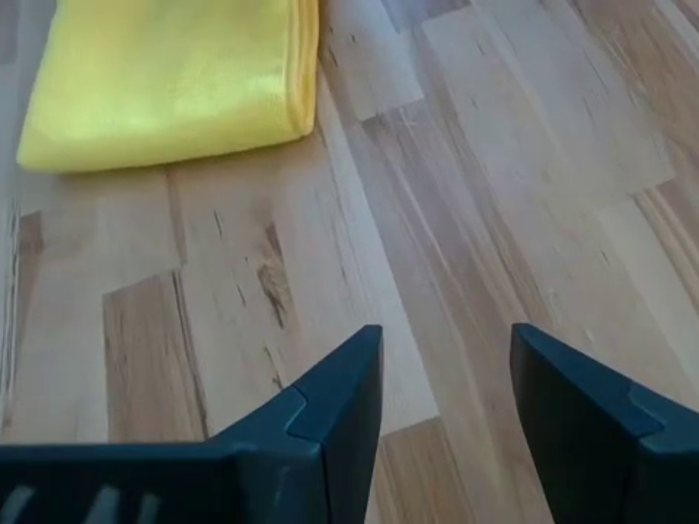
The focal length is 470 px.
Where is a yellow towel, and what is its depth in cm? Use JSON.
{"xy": [168, 79], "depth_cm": 23.1}
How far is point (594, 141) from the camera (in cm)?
20.9
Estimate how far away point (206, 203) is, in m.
0.229
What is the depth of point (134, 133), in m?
0.226
